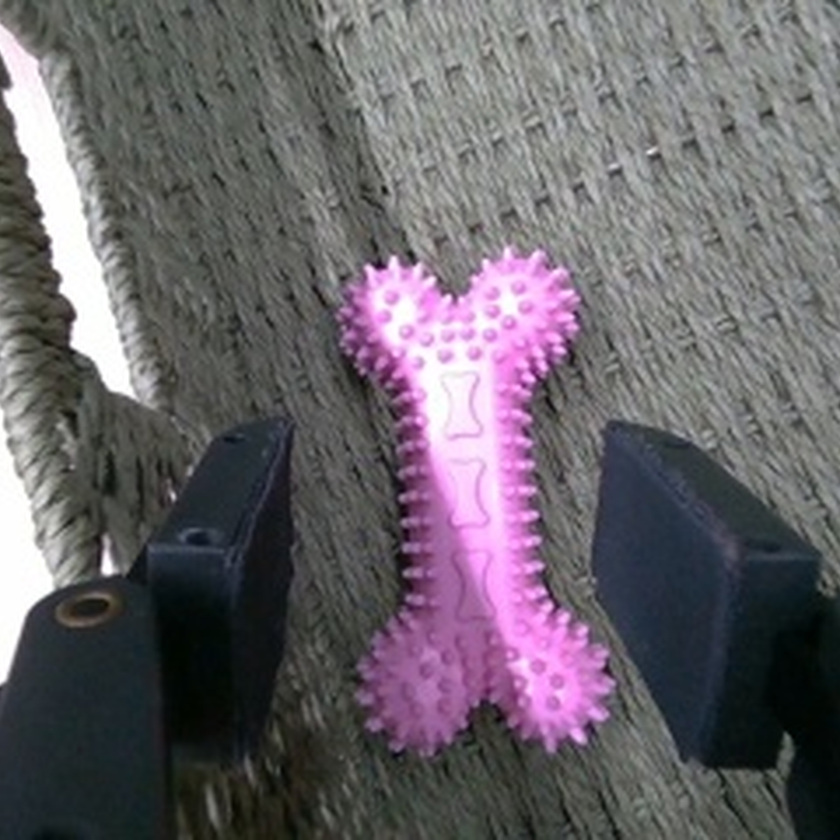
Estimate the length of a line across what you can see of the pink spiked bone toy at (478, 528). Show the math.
Physical span ≈ 9.4 cm
Opposite edges: (467, 294), (486, 699)
Span in pixels = sqrt((486 - 467)^2 + (699 - 294)^2) = 405 px
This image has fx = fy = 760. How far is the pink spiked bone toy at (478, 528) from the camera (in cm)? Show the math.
Depth = focal length * physical span / span in pixels = 760 * 9.4 / 405 = 17.6 cm
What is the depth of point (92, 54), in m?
0.184
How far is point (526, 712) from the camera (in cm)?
16.7
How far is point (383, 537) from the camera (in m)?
0.203
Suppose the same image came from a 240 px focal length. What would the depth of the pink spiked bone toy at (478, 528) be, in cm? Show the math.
Depth = focal length * physical span / span in pixels = 240 * 9.4 / 405 = 5.6 cm
